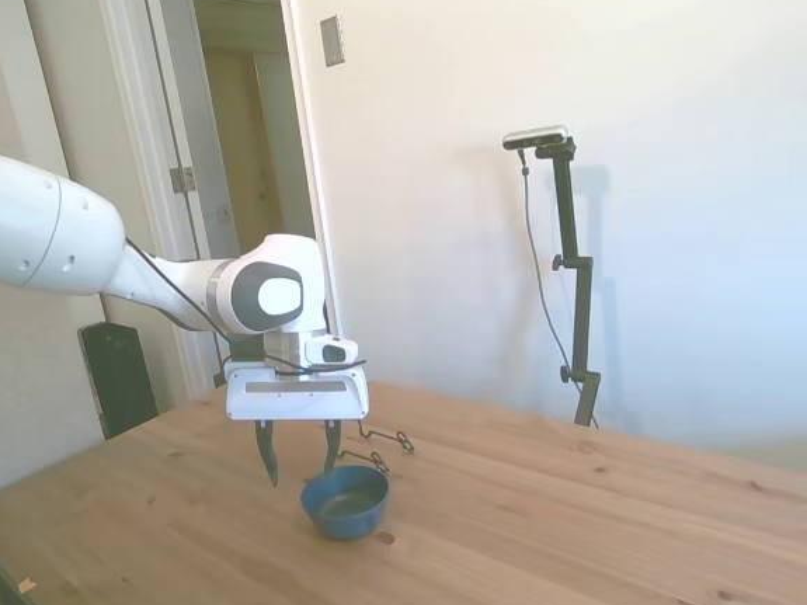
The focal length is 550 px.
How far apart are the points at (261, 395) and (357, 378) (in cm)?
13.6
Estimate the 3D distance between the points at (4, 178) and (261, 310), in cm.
29.2
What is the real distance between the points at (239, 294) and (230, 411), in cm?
20.8
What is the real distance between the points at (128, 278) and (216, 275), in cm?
10.0
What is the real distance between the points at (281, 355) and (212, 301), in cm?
12.4
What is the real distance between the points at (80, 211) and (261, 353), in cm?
34.3
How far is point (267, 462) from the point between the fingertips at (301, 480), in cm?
5.5
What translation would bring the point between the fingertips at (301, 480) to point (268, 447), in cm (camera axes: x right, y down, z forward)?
-4.4, -5.0, -1.0
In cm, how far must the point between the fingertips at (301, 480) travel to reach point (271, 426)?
9.0
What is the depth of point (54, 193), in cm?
47.5
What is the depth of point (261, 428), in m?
0.774
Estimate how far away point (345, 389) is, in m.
0.753
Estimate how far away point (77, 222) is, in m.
0.484
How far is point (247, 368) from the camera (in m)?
0.765
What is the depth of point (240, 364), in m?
0.779
